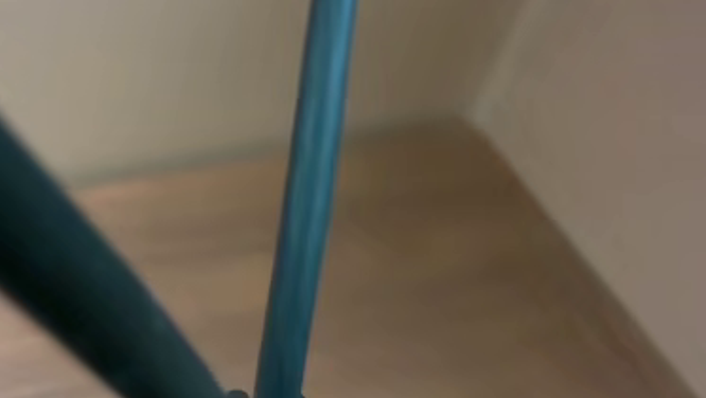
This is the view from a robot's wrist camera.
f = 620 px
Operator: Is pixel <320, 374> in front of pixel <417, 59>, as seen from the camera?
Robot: yes
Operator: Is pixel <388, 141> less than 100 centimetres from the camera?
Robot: yes
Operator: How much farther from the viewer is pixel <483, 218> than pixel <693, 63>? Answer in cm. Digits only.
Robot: 16.3
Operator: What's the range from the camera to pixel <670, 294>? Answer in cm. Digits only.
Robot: 62.2
